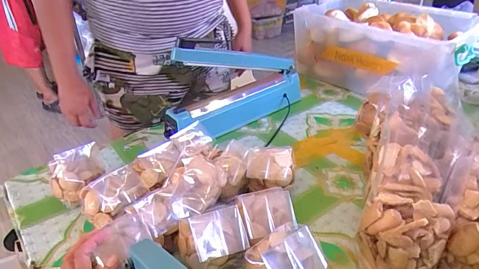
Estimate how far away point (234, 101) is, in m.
0.822
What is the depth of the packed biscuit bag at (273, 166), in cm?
64.5
